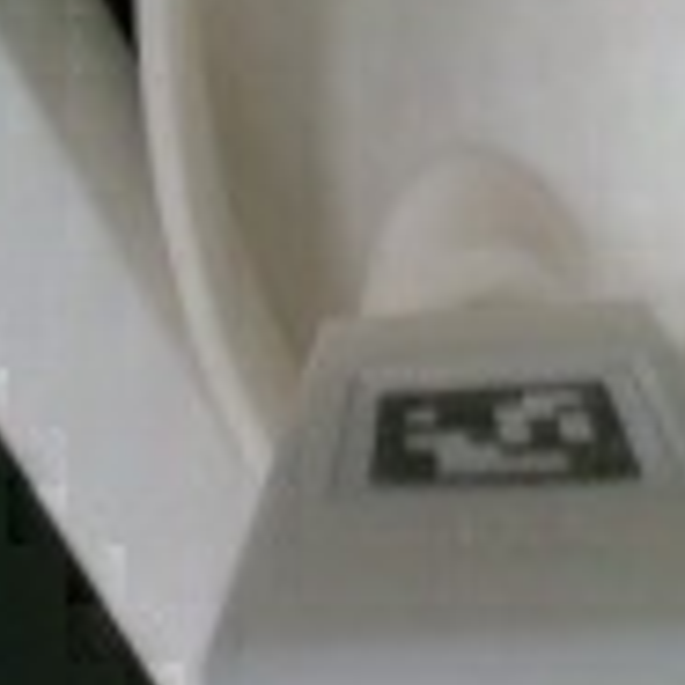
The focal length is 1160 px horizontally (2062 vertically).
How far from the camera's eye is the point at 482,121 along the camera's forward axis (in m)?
0.159

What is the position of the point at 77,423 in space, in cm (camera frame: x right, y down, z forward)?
(-3.2, 0.6, 14.4)

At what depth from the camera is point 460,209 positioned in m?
0.159

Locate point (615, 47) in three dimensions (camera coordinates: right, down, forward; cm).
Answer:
(3.7, -2.3, 15.6)

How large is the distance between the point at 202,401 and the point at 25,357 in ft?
0.069

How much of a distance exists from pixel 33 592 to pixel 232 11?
0.064 m

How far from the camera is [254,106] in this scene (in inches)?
6.15

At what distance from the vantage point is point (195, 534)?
0.146 m

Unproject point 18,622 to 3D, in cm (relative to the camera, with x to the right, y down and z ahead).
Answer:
(-5.0, 2.4, 18.4)

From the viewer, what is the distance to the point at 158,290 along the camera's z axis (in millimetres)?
142

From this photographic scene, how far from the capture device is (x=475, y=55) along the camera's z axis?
0.157 meters

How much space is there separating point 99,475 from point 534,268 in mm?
60

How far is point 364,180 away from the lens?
16.0 centimetres

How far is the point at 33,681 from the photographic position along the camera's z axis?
18.6 cm

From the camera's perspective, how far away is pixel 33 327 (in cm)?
14.1

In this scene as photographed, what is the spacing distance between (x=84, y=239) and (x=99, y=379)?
0.010 metres

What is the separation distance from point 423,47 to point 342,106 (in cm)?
1.2

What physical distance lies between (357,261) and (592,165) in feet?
0.111
